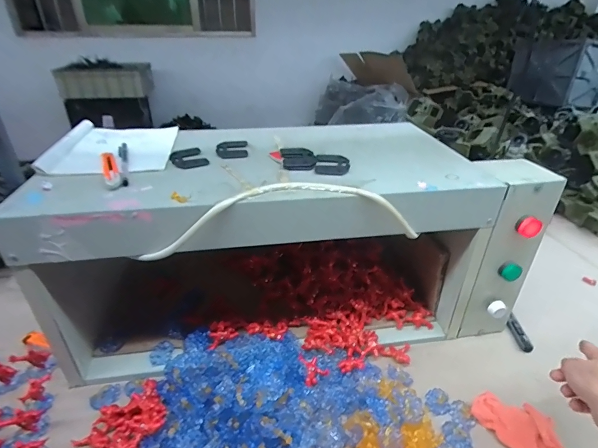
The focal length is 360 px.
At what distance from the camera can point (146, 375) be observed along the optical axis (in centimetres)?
51.6

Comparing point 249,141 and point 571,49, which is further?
point 571,49

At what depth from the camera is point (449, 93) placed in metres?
2.264

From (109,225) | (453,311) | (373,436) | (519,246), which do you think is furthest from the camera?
(453,311)

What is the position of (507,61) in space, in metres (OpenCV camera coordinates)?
(1.380, -1.076, 2.381)

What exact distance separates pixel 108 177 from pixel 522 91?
2.347 meters

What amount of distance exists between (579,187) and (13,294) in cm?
128.0

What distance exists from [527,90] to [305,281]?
2071 mm

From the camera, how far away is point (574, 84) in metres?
1.827

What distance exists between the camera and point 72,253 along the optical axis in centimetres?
40.2

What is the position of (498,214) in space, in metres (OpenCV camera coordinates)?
(0.263, -0.013, 0.475)

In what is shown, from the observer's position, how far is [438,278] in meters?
0.575

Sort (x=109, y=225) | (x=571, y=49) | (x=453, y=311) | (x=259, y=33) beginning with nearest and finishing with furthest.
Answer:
1. (x=109, y=225)
2. (x=453, y=311)
3. (x=571, y=49)
4. (x=259, y=33)

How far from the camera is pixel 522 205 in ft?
1.550

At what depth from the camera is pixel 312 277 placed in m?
0.638

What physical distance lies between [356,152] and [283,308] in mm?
291

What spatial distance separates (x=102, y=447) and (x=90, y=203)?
0.293 meters

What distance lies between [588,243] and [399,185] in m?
0.654

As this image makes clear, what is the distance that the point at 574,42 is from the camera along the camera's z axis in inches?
70.68

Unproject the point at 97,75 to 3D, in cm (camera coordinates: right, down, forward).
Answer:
(-120.0, -88.7, 213.7)

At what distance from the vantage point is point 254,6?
7.861 ft

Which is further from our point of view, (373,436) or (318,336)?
(318,336)

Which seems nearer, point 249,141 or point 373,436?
point 373,436
